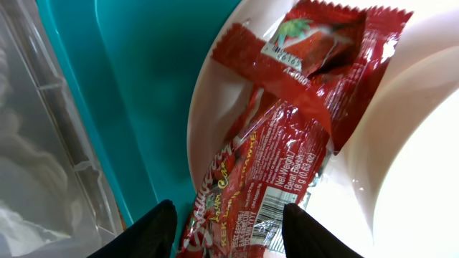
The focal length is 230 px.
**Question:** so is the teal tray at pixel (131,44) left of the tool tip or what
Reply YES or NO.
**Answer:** YES

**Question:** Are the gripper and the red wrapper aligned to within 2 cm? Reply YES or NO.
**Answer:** NO

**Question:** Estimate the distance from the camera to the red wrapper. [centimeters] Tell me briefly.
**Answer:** The scene depth at the red wrapper is 8.5 cm.

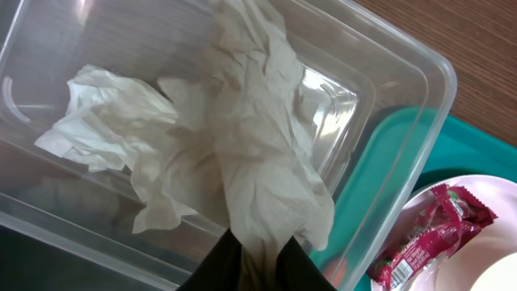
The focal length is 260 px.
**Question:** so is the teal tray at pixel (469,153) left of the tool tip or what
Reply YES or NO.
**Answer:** NO

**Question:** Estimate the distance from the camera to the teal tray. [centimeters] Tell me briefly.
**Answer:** The scene depth at the teal tray is 25.6 cm.

